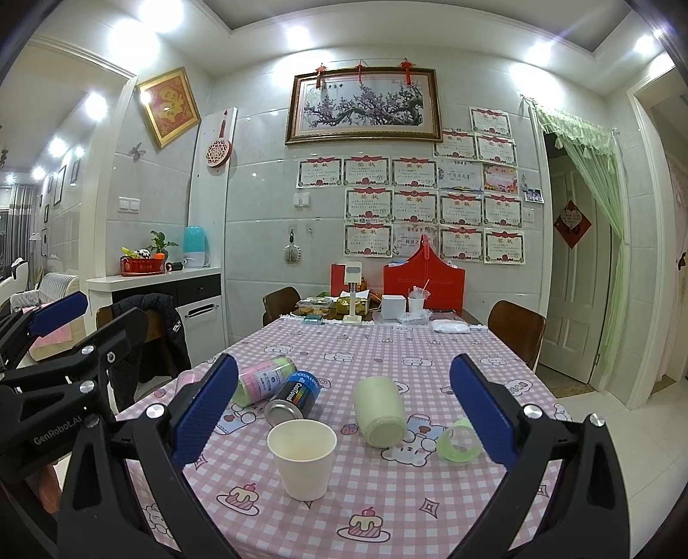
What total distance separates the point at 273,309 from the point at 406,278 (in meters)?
0.650

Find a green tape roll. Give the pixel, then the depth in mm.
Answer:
(459, 439), 322 mm

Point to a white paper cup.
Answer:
[302,458]

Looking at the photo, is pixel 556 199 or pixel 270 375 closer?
pixel 270 375

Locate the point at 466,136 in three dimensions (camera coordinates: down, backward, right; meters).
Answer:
(-0.875, -1.311, 0.752)

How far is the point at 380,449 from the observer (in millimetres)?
331

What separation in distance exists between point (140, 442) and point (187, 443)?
18mm

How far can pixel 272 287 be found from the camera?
1645 mm

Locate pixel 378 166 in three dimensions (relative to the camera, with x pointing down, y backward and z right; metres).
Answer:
(-0.667, -1.442, 0.210)

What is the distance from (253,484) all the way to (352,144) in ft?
5.342

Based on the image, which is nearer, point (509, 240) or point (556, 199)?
point (509, 240)

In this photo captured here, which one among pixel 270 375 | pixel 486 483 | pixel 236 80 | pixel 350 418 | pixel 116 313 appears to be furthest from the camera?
pixel 236 80

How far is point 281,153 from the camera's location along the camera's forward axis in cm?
154.4

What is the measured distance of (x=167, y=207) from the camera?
147.1 cm

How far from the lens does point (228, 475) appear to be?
0.828 ft

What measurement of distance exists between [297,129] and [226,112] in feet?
2.124

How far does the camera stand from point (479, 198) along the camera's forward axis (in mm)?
1346

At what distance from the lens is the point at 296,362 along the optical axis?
2.107ft

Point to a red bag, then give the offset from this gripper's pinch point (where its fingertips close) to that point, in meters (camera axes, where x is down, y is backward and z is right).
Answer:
[420,281], offset (-0.037, -1.133, 0.380)

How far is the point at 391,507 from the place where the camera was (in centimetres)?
22.0

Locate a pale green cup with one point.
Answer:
[380,410]
